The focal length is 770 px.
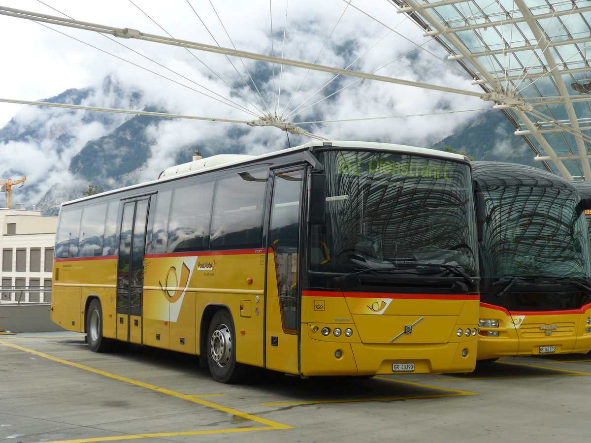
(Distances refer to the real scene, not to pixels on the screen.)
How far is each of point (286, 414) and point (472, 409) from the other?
216 cm

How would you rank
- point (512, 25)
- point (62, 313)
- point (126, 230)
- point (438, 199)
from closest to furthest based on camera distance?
point (438, 199)
point (126, 230)
point (62, 313)
point (512, 25)

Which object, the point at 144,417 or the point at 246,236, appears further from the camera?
the point at 246,236

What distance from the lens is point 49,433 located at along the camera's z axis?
7.31m

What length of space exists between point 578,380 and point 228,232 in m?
5.78

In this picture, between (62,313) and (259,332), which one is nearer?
(259,332)

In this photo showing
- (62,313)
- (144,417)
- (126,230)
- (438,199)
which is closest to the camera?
(144,417)

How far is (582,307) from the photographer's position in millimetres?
11938

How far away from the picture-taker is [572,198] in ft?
41.1

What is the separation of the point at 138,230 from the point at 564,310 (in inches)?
292

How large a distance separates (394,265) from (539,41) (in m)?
23.9

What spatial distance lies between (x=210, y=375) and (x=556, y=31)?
83.9ft

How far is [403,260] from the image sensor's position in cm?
917

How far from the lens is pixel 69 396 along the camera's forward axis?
971 cm

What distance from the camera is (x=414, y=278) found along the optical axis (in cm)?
923

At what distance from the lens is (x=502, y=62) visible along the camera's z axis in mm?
37500

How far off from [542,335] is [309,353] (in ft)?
14.7

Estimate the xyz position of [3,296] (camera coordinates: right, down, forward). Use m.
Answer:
(-28.93, 7.40, 76.25)

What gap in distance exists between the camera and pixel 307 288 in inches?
349

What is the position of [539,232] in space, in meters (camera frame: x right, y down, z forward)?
(3.83, 0.17, 12.07)

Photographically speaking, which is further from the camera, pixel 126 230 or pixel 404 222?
pixel 126 230

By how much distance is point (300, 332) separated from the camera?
895cm

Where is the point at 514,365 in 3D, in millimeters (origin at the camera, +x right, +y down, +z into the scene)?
(3941, 2602, 13844)
